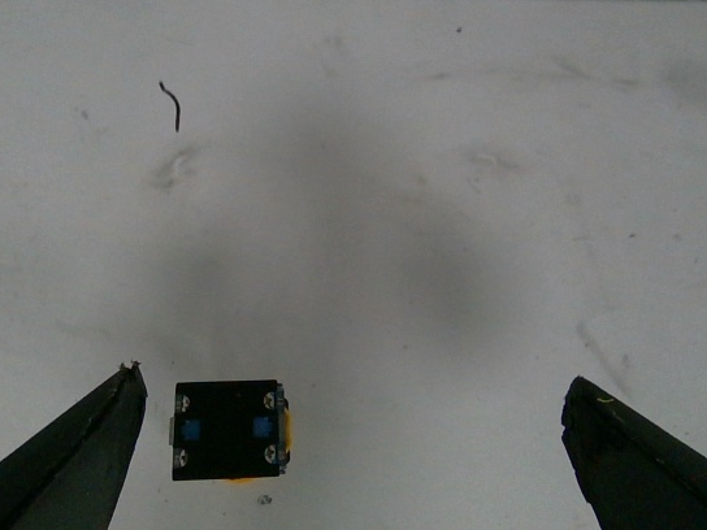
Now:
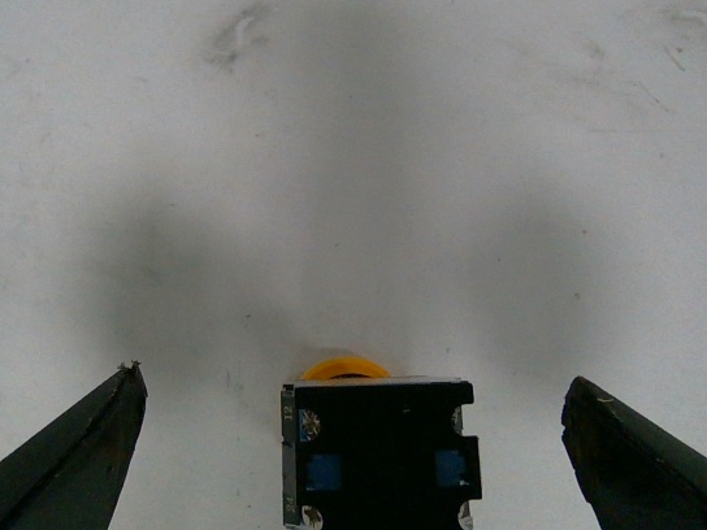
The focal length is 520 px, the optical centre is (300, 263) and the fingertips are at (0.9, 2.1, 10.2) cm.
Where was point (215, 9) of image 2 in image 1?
[159, 151]
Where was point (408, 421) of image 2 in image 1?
[238, 401]
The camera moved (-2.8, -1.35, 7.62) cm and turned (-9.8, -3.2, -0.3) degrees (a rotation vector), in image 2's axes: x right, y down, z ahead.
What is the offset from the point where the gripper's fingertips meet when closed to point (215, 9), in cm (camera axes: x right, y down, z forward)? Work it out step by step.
Match in image 1: (159, 151)
Lens distortion: small
With the camera's turn undone = (159, 151) rotated by (9.8, 3.2, 0.3) degrees = (184, 55)
Disparity in y = 55 - 9 = 46 px
Pixels from centre = 55 - 263 = -208 px
Depth = (focal length · move down - pixels from centre · move ahead) / disparity = (520 · (-1.35) - (-208) · 7.62) / 46 = (-702 - (-1584.96)) / 46 = 882.96 / 46 = 19.2 cm
Right of the camera = (x - centre x) · depth / focal length = (215 - 300) · 19.2 / 520 = -3.1 cm
Down from the camera = (y - centre y) · depth / focal length = (9 - 263) · 19.2 / 520 = -9.4 cm
From the fingertips = (right, down, depth) - fingertips = (-3.1, -9.4, 19.2) - (0.9, 2.1, 10.2) = (-4.0, -11.5, 9.0) cm
Is that point where the fingertips would close? no
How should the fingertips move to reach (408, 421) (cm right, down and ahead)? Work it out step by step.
Match in image 1: (238, 401)
Lens distortion: small
With the camera's turn undone = (238, 401) rotated by (9.8, 3.2, 0.3) degrees = (268, 308)
Disparity in x = 268 - 408 = -140 px
Pixels from centre = 268 - 300 = -32 px
Depth = (focal length · move right - pixels from centre · move ahead) / disparity = (520 · (-2.8) - (-32) · 7.62) / (-140) = (-1456 - (-243.84)) / (-140) = -1212.16 / (-140) = 8.7 cm
Right of the camera = (x - centre x) · depth / focal length = (408 - 300) · 8.7 / 520 = 1.8 cm
Down from the camera = (y - centre y) · depth / focal length = (421 - 263) · 8.7 / 520 = 2.6 cm
From the fingertips = (right, down, depth) - fingertips = (1.8, 2.6, 8.7) - (0.9, 2.1, 10.2) = (0.9, 0.5, -1.5) cm
Is that point where the fingertips would close? yes
